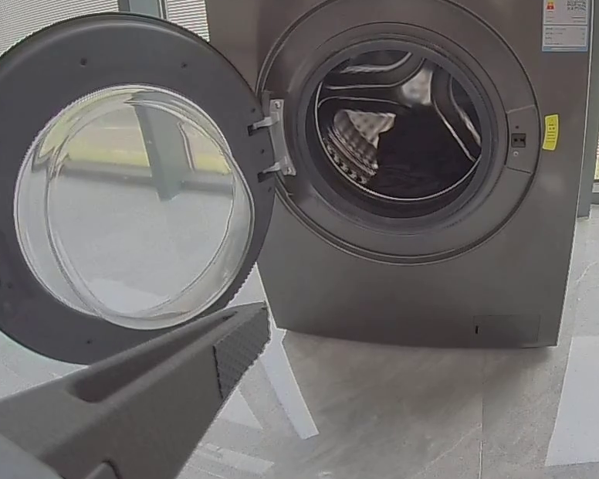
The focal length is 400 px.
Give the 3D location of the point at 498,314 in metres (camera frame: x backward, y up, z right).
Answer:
(-0.701, -0.155, 0.350)

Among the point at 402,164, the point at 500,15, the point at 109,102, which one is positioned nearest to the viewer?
the point at 500,15

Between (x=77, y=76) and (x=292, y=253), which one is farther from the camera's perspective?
(x=292, y=253)

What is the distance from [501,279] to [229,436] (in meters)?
0.565

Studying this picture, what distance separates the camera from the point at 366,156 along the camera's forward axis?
2.254 feet

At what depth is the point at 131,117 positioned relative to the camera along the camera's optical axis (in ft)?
1.689

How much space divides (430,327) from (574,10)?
0.626m

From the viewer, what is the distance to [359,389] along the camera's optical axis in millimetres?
795

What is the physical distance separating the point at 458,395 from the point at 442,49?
2.014 feet

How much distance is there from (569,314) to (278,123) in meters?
0.724

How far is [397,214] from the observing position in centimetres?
68.5

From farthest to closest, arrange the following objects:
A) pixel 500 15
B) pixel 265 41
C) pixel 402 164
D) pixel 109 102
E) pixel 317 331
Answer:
pixel 317 331 > pixel 402 164 > pixel 265 41 > pixel 109 102 > pixel 500 15

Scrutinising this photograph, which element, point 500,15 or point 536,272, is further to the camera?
point 536,272

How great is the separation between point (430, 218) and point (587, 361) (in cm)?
44.4

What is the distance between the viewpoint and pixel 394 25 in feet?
1.589

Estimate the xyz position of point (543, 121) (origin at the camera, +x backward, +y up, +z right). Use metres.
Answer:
(-0.471, 0.151, 0.334)

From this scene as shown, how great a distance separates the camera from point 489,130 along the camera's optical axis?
1.697ft

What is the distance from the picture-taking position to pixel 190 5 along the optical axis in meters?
1.318

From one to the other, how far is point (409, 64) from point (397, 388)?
1.945ft

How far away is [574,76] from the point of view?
1.367 ft

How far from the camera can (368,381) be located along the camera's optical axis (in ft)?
2.642

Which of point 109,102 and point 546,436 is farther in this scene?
point 546,436

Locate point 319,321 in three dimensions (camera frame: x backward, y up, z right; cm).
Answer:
(-88.1, -16.9, 3.6)
